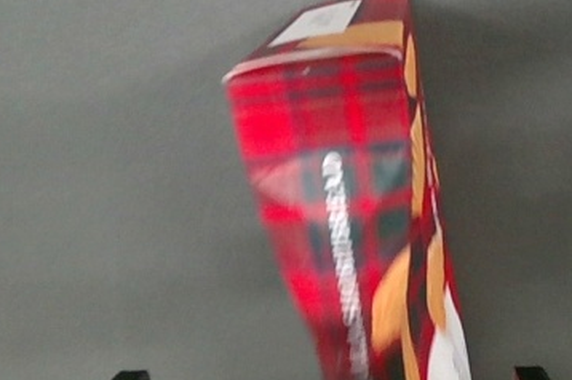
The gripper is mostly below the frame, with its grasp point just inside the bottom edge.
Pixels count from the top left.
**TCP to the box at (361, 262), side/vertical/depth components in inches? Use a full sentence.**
Relative to the gripper's fingertips, the box at (361, 262) is positioned 0.4 inches right, 1.3 inches up and 0.4 inches back.

